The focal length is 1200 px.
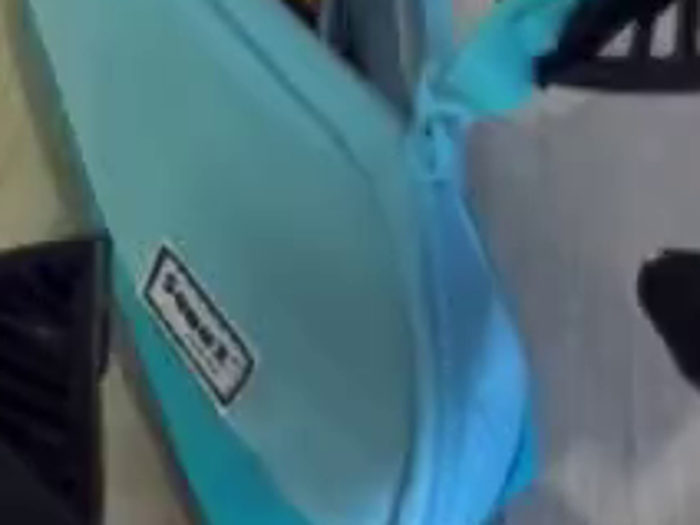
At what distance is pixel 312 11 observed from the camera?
310 millimetres

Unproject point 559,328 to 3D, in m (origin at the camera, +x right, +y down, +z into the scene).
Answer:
(0.052, 0.016, 0.324)

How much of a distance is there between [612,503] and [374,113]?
132 mm

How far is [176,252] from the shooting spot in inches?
9.93

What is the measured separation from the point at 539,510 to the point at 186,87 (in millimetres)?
132

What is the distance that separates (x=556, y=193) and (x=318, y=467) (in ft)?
0.445

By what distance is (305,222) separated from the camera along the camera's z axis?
0.227 meters

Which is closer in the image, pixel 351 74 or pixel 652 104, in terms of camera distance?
pixel 351 74

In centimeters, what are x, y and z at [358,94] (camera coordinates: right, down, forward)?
(0.1, -3.0, 21.5)

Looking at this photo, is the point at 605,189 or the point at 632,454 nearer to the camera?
the point at 632,454

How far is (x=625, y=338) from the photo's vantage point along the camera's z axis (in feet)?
1.073

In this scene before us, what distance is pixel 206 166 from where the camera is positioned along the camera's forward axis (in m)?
0.240

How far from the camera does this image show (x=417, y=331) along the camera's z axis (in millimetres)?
218

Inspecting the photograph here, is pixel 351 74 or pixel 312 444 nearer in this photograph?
pixel 351 74

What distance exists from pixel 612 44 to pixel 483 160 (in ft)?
0.492

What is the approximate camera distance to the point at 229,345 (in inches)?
9.75

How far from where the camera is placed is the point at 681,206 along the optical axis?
13.97 inches

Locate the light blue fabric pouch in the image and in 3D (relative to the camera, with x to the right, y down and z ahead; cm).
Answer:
[285,183], at (-1.2, -1.5, 22.8)
